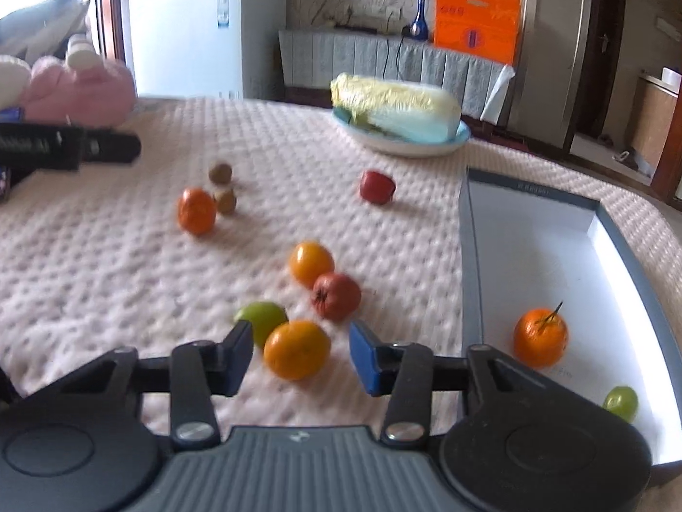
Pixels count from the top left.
Judged by distance to the camera, the pink plush toy versus the green fruit at column 264, row 315 is farther.
From the camera's view, relative to the green fruit at column 264, row 315, the pink plush toy is on the left.
If the robot picked up the pink plush toy, it would carry it to the dark red fruit at column 337, row 295 by moving it to the right in the frame.
